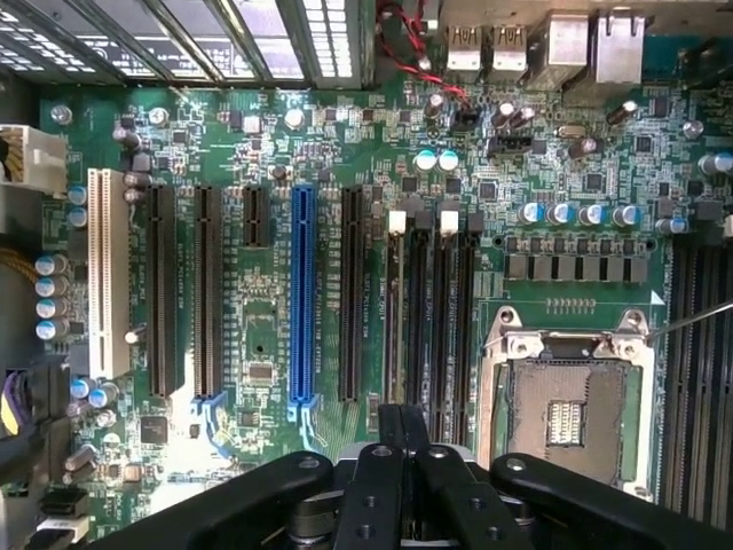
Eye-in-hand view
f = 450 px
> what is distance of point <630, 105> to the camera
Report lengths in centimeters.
18.0 cm or so.
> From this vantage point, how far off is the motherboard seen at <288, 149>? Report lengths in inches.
Approximately 7.6 in.
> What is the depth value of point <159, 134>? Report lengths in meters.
Roughly 0.193 m from the viewpoint.
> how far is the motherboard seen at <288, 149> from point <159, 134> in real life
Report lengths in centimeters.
About 5.6 cm, straight-line.
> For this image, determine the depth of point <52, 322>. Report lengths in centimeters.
Maybe 18.8 cm.
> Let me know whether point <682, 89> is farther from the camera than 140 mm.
Yes.
